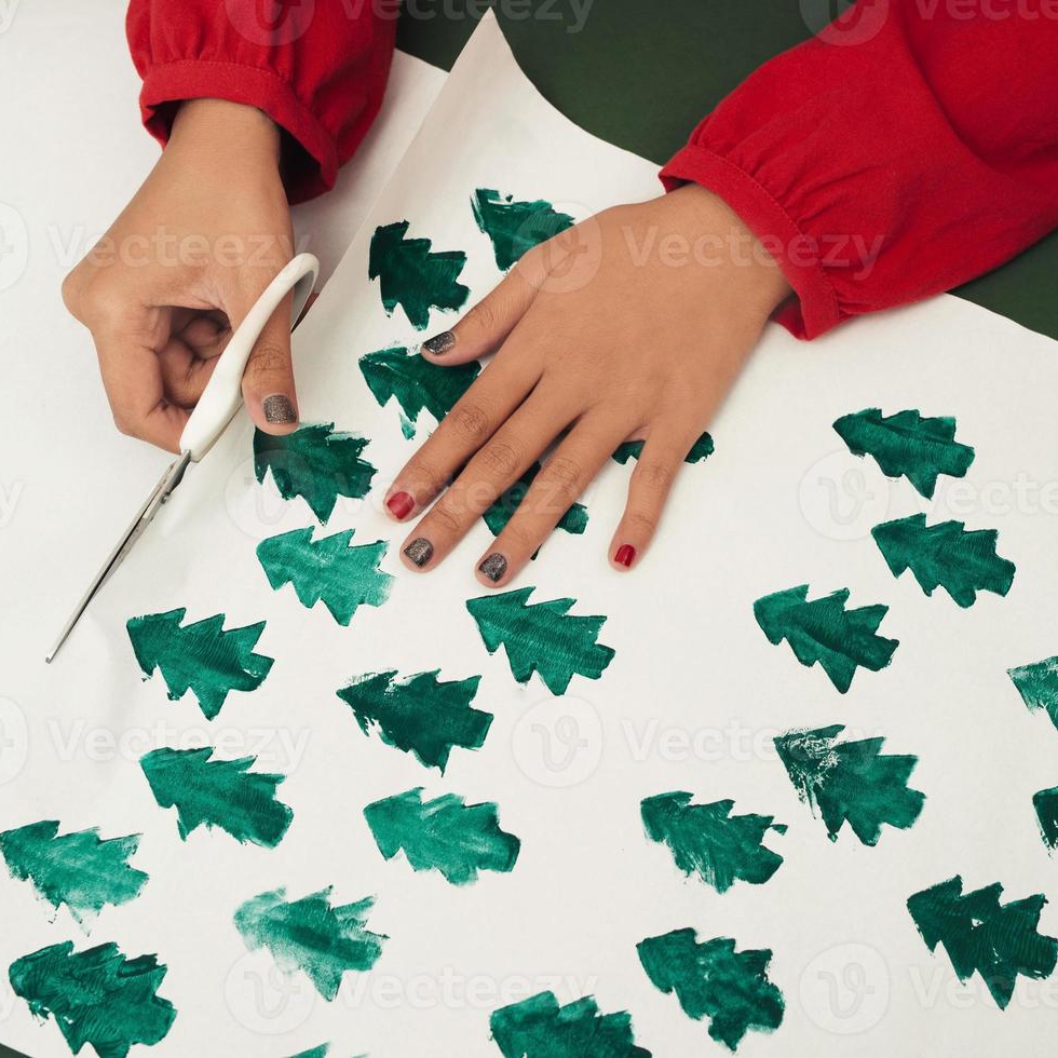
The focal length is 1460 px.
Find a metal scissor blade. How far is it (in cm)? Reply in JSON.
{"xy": [125, 543], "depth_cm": 52.9}
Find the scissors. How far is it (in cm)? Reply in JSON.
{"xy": [206, 416], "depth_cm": 52.2}
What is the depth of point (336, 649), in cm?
53.4
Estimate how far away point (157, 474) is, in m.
0.56
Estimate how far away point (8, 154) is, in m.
0.62
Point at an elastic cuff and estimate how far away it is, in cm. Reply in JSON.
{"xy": [249, 95], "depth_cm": 55.9}
